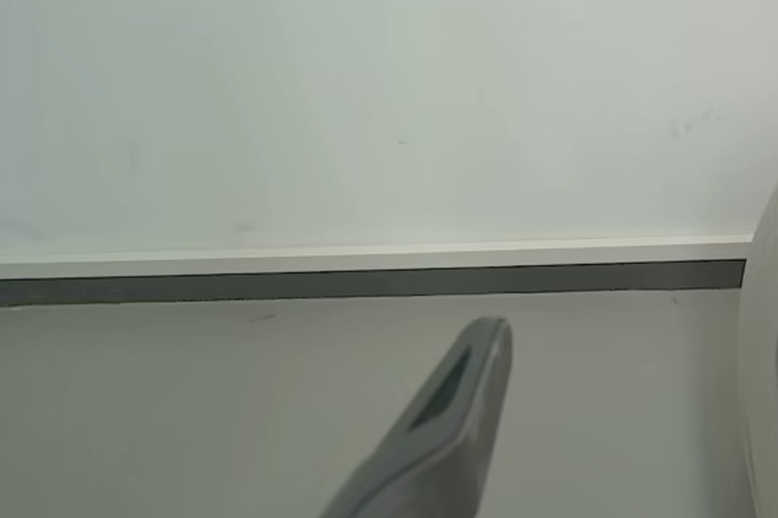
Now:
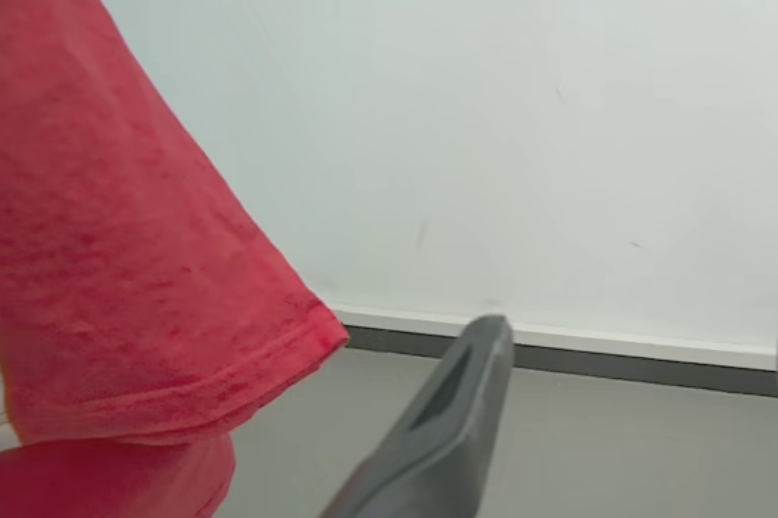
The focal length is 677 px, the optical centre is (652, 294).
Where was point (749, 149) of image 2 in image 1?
[504, 11]
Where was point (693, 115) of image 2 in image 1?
out of view
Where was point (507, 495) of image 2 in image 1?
[283, 444]
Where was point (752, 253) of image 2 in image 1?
[530, 136]
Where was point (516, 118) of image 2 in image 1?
out of view
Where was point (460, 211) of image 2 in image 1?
[169, 119]
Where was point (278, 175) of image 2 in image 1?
out of view
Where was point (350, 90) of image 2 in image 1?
out of view
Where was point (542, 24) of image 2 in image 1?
out of view
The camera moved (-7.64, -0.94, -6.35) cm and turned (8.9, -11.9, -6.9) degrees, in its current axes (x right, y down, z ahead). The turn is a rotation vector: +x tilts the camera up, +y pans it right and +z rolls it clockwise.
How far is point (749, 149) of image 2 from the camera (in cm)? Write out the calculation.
Same point in image 1: (504, 11)
Lens distortion: small
Without the rotation = (504, 11) rotated by (-8.9, 11.9, 6.9) degrees = (677, 126)
Parallax in x = 677 − 749 = -72 px
Pixels from centre = 677 − 652 = 25 px
Depth = (focal length × move right − pixels from centre × move ahead) / parallax = (677 × (-7.64) − 25 × (-6.35)) / (-72) = (-5172.28 − (-158.75)) / (-72) = -5013.53 / (-72) = 69.6 cm
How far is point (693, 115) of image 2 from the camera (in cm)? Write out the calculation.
Same point in image 1: out of view, so can't triangulate
Depth ≈ 68.8 cm
